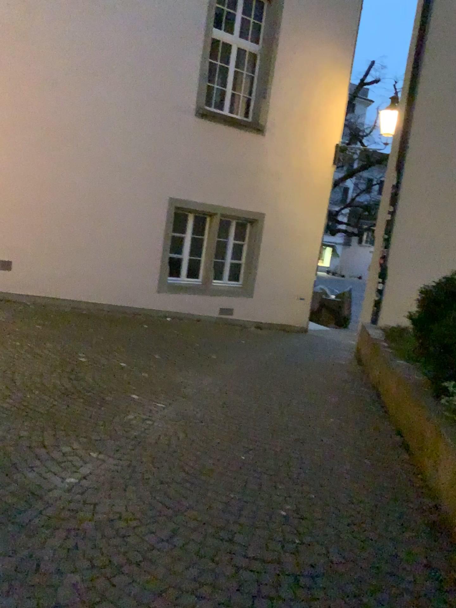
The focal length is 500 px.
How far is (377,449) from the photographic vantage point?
399 centimetres

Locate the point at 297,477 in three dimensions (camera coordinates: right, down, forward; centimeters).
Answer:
(45, 117, 327)

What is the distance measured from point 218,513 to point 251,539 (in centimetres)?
27

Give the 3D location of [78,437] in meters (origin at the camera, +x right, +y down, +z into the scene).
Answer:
(-1.03, 0.97, 3.49)

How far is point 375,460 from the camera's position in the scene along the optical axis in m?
3.74

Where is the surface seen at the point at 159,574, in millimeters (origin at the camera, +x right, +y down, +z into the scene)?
(-294, 1199, 2180)

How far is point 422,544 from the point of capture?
2.64 meters

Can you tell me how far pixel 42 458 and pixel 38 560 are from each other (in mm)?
980

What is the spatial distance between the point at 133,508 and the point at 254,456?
1110mm

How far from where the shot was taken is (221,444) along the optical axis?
12.2 feet

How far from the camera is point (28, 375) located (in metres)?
4.42

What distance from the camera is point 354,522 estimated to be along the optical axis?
2789 mm

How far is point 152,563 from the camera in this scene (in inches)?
88.6

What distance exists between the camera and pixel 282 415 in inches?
179

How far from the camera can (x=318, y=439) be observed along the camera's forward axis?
13.2 ft
